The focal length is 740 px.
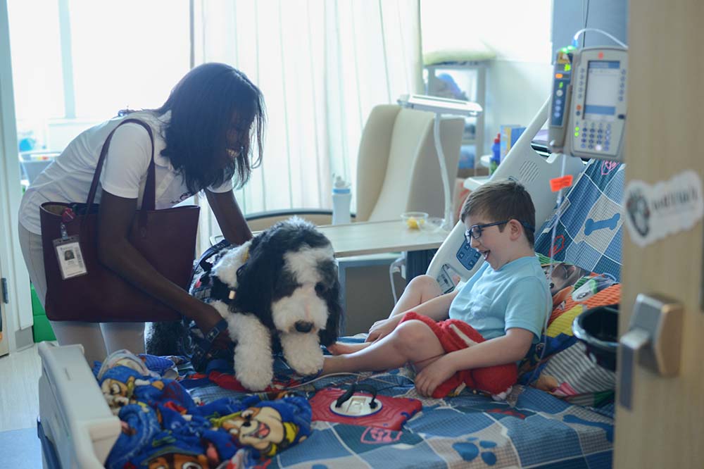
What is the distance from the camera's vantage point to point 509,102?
4297 millimetres

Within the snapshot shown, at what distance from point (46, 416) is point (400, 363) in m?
0.85

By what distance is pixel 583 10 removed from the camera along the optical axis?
269 centimetres

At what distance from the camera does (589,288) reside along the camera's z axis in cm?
187

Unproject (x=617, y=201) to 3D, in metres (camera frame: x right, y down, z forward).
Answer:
(0.74, -0.09, 2.05)

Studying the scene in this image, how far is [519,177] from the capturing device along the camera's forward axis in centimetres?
227

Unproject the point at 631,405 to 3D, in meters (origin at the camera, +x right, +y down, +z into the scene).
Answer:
(0.39, 0.24, 1.03)

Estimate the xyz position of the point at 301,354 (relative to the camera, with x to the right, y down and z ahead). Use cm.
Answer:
(-12, 28, 169)

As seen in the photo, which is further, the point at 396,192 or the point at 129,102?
the point at 129,102

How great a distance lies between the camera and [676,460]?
99cm

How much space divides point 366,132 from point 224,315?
195 cm

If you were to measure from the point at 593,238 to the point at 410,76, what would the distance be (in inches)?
90.2

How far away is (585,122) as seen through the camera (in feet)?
4.89

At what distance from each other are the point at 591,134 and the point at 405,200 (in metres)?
1.85

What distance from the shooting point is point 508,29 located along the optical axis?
4297mm

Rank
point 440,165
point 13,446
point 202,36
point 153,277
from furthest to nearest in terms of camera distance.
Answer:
point 202,36 → point 440,165 → point 13,446 → point 153,277

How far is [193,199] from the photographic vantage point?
3701 millimetres

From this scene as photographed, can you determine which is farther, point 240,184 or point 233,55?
point 233,55

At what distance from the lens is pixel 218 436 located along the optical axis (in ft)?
4.61

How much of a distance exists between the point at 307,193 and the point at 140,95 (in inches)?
41.4

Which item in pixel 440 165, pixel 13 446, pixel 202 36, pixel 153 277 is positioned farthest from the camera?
pixel 202 36

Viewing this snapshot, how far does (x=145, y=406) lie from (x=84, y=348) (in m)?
0.56

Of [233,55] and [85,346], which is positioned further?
[233,55]
